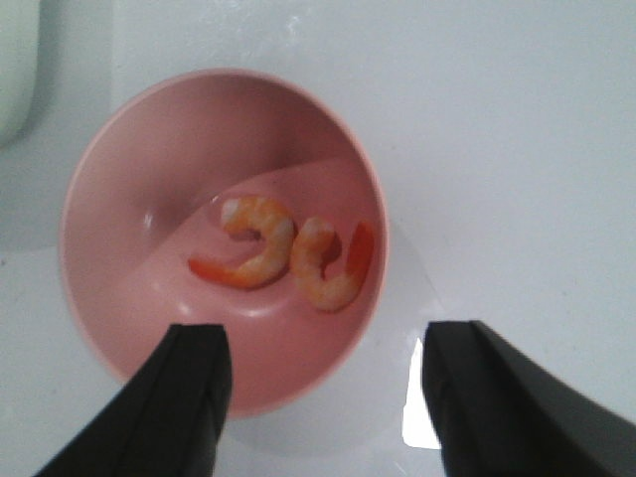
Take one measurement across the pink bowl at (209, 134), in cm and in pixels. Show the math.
Actual span ≈ 13.3 cm
Edges: (70, 184), (379, 289)
Span in the image = √((379 − 70)² + (289 − 184)²) = 326 px
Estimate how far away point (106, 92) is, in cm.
26.6
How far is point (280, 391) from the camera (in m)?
0.196
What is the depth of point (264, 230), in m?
0.240
